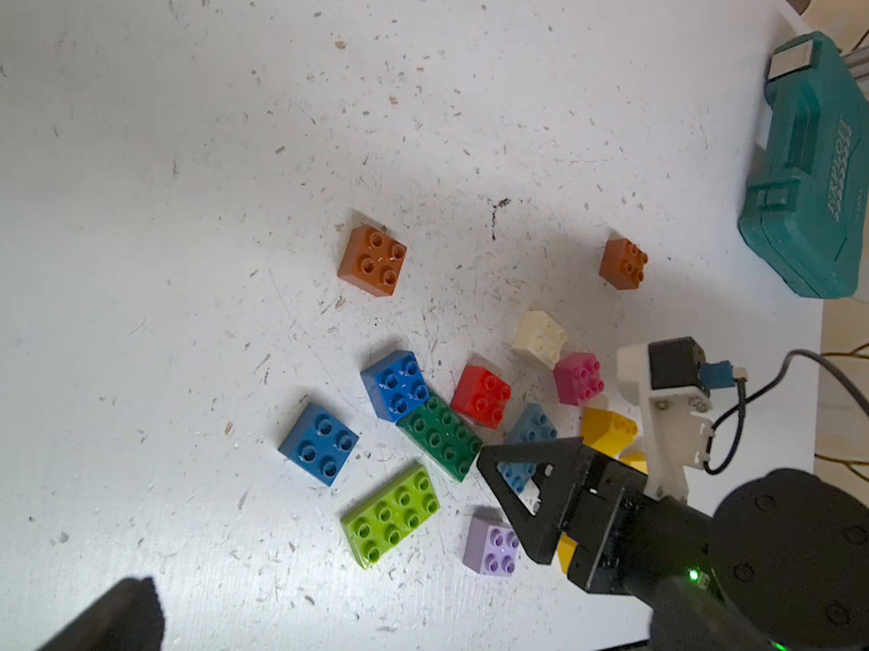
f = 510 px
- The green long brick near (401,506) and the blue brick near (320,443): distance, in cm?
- The real-world distance between the green long brick near (401,506) and the blue brick near (320,443) is approximately 7.5 cm.
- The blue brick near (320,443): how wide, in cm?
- The real width of the blue brick near (320,443) is roughly 3.6 cm.
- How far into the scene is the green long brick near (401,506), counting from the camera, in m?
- In camera coordinates, the green long brick near (401,506) has a depth of 0.326 m.
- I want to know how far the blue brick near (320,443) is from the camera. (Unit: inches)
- The blue brick near (320,443) is at a depth of 11.4 in.
